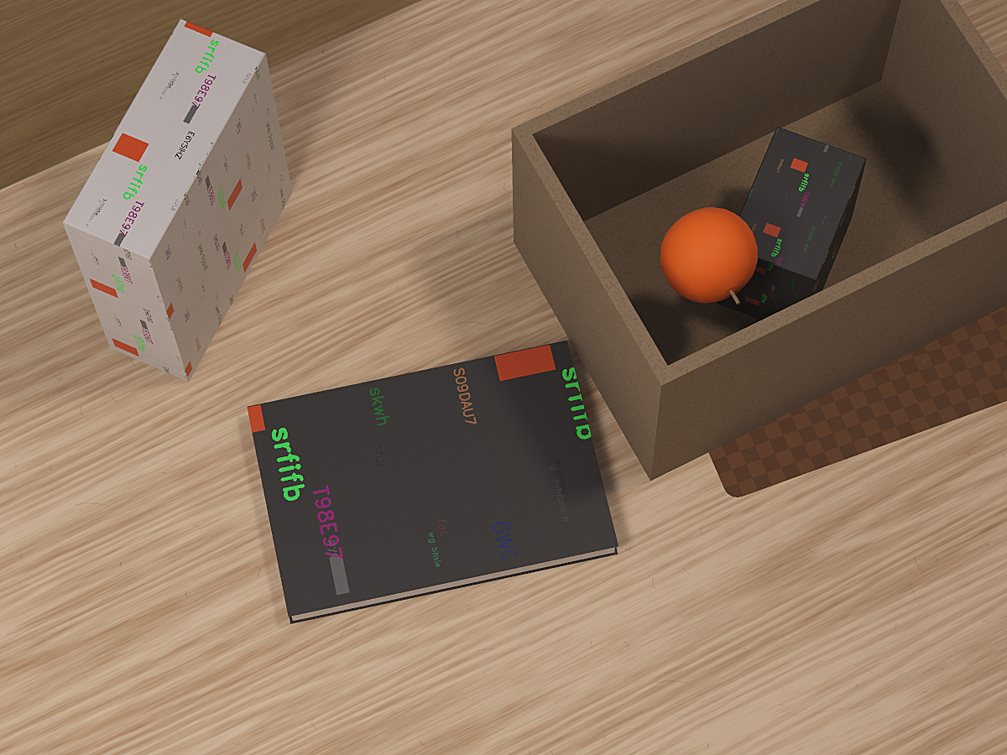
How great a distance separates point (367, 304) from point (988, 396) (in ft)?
1.41

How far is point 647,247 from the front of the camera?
1853mm

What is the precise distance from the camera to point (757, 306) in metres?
1.81

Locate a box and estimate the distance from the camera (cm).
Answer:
(182, 200), 165.2 cm

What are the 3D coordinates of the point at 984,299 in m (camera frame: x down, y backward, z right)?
(-0.052, -1.802, 0.325)

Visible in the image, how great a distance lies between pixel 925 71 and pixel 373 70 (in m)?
0.39

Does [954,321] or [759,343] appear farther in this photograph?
[954,321]

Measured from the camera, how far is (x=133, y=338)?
5.873ft

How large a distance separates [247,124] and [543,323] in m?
0.26

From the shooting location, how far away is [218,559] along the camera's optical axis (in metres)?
1.77

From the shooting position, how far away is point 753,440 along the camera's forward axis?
70.89 inches

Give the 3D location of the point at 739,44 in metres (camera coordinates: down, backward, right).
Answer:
(-0.217, -1.734, 0.154)

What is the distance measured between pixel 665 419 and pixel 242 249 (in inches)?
12.88

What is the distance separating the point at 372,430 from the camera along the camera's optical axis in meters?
1.79

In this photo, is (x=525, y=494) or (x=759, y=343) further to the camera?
(x=525, y=494)

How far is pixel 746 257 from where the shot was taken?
66.98 inches

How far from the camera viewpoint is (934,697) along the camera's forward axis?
173.2 cm
